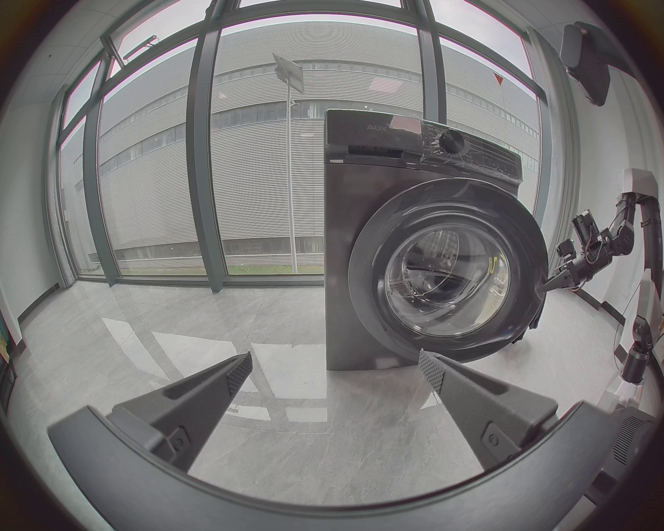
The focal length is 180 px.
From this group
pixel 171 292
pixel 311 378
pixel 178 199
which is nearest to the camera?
pixel 311 378

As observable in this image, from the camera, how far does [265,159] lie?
3.153 ft

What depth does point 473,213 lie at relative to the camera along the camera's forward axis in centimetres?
36.4

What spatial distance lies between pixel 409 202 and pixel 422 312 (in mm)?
339

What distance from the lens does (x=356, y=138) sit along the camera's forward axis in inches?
12.60

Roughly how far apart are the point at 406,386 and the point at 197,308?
1.22 m

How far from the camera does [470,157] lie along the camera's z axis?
0.33 metres

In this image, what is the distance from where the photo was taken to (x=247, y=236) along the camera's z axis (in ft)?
3.82

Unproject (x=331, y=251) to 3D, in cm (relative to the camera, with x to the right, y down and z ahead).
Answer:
(-0.1, -3.3, 43.6)

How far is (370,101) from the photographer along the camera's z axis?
0.83 m

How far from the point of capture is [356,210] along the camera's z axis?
39.4 cm

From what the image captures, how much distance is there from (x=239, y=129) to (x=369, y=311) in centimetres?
123.9

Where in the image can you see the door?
(450, 270)

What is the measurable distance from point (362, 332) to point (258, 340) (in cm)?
53.3

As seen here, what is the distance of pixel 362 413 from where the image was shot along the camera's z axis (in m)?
0.49

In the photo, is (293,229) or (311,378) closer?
(311,378)

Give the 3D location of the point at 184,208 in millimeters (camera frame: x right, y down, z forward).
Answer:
(-1052, -404, 1033)

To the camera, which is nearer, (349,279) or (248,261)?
(349,279)
